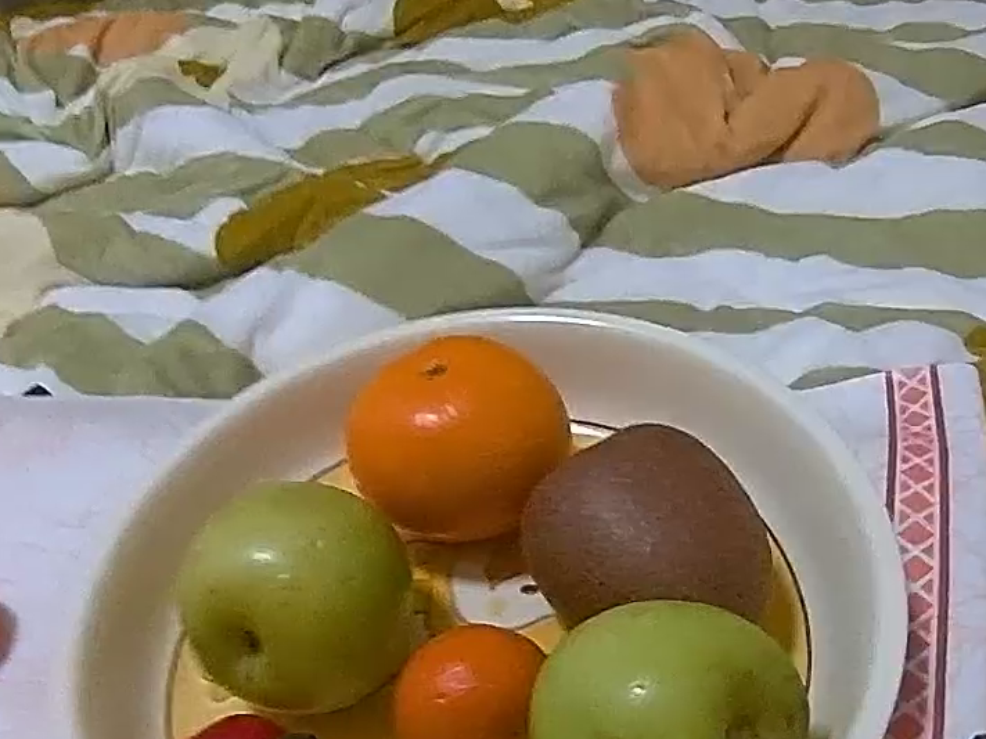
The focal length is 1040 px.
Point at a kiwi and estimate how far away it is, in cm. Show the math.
Location: (646, 522)
Edges: (521, 526), (763, 522)
Span in the image = sqrt((763 - 521)**2 + (526 - 522)**2) = 242 px
Physical span ~ 5.8 cm
Distance = focal length * physical span / span in the image = 1040 * 5.8 / 242 = 24.9 cm
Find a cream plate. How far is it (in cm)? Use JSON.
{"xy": [846, 480], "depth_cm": 24.8}
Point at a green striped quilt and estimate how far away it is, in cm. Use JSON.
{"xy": [486, 162], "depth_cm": 72.0}
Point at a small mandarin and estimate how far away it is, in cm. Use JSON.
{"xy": [468, 705], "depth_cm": 20.7}
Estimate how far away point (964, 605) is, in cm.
25.6
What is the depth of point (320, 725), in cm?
24.1
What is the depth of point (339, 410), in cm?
29.8
